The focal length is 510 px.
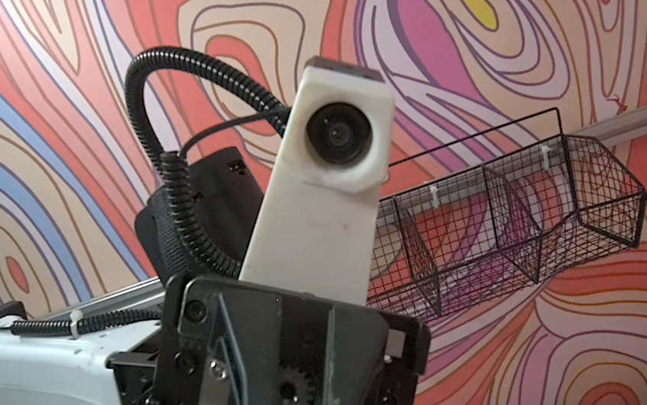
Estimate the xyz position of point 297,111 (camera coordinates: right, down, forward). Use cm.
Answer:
(-0.9, -2.8, 17.9)

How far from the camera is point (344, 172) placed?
18.5cm

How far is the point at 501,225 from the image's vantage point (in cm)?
71.2

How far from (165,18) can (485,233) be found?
50.0cm

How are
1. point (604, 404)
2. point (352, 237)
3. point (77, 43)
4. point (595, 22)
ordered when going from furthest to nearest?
point (604, 404)
point (595, 22)
point (77, 43)
point (352, 237)

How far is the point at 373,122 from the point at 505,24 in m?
0.602

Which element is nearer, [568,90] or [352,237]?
[352,237]

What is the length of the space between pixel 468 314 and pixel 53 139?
2.010ft

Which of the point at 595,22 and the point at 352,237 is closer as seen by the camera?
the point at 352,237

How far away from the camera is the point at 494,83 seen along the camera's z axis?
0.709 metres

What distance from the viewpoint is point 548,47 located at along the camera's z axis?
711mm

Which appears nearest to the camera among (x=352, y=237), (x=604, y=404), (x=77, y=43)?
(x=352, y=237)

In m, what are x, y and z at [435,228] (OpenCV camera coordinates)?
(0.153, 0.037, 0.707)

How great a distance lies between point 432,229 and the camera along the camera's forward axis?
70.6 cm

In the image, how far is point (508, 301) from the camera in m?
0.741

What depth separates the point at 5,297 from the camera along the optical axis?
2.262ft

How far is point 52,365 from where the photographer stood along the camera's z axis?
31.8cm

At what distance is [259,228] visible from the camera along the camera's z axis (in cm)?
19.5

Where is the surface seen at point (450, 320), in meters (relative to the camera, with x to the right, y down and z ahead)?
(0.185, 0.164, 0.738)

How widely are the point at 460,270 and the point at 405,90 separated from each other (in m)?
0.245

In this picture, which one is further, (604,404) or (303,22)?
(604,404)

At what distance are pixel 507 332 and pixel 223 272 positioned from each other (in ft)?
2.015

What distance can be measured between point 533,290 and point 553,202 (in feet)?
0.407
